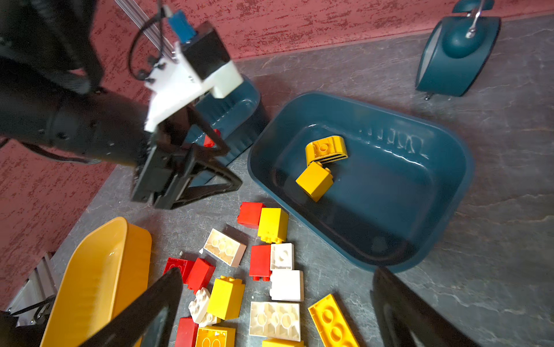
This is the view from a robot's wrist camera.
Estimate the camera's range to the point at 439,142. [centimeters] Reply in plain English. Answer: From the viewpoint of this photo, the point at 439,142 is 21 centimeters away.
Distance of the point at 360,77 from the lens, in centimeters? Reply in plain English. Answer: The point at 360,77 is at a depth of 36 centimeters.
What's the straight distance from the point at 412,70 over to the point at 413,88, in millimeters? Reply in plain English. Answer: The 3D distance between the point at 412,70 and the point at 413,88 comes to 38 millimeters.
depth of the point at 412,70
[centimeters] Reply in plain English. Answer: The camera is separated from the point at 412,70 by 32 centimeters.
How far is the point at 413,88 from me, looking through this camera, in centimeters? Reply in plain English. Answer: In this image, the depth of the point at 413,88 is roughly 31 centimeters.
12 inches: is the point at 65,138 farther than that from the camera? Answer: nope
